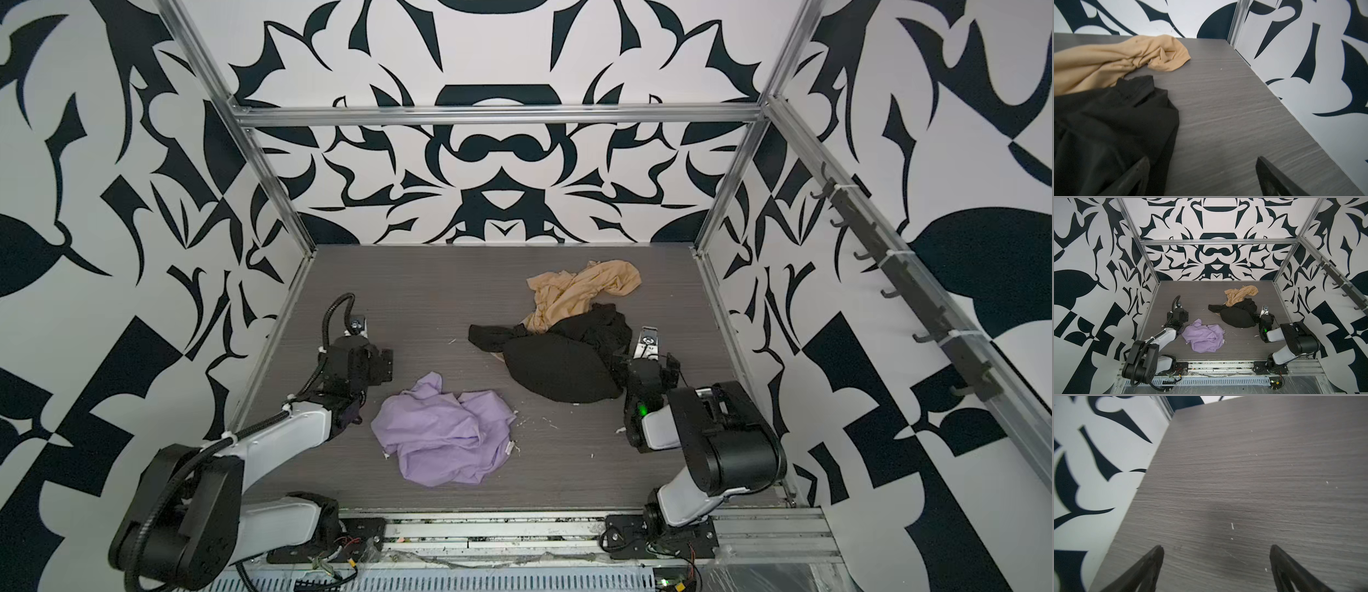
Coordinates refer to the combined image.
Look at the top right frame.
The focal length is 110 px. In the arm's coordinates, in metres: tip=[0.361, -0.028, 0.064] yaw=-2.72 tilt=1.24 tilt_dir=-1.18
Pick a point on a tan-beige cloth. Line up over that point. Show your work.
Tan-beige cloth: pixel (1113, 59)
Spot straight below the gripper: (1198, 176)
Gap right in the image ≈ -0.160 m
Gap up in the image ≈ 0.155 m
Image right, in the arm's axes = (cos(yaw), sin(yaw)) = (cos(-2.72), sin(-2.72)) = (-0.912, -0.409)
Image up, in the arm's axes = (-sin(yaw), cos(yaw)) = (0.409, -0.912)
Move = gap right × image right + gap up × image up = -0.160 × (-0.912, -0.409) + 0.155 × (0.409, -0.912) = (0.209, -0.076) m
Goal = tip + move = (0.361, -0.028) + (0.209, -0.076) = (0.570, -0.104) m
Distance to move = √(0.209² + (-0.076)²) = 0.222 m
Lined up before moving (within 0.02 m)? 0.222 ≥ 0.02, so no
